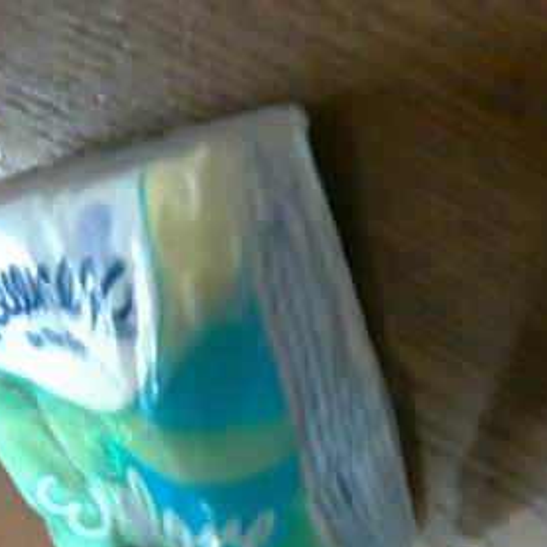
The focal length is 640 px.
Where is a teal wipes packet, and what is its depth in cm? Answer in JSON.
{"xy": [124, 288], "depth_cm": 6.6}
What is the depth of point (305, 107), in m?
0.080
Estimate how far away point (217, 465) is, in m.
0.073
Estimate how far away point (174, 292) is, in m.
0.066
